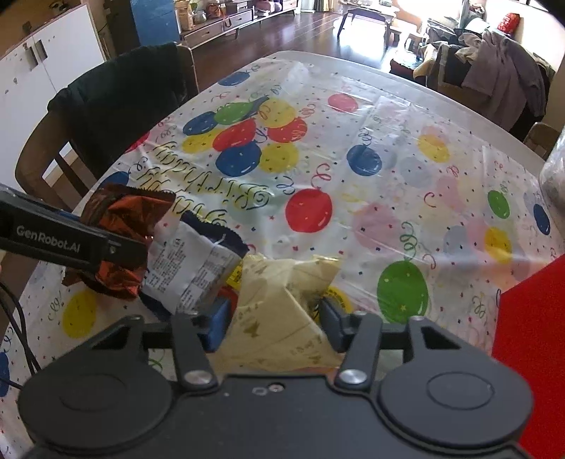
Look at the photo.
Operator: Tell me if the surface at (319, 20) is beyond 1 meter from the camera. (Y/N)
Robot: Y
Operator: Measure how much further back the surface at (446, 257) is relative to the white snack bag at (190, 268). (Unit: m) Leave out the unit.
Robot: 0.027
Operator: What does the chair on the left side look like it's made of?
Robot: The chair's frame looks like it is made of dark brown wood.
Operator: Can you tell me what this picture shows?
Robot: A black gripper reaches over a table with a balloon-patterned cover, with a pale yellow wrapper between its jaws, other crumpled wrappers to the left, and a room with chairs and piled clothes behind.
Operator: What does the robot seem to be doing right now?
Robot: The gripper seems to be grasping or releasing a crinkled, pale yellow wrapper on the table.
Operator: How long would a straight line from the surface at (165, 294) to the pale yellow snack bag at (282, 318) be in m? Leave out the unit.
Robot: 0.091
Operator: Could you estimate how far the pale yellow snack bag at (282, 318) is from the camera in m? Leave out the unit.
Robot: 0.111
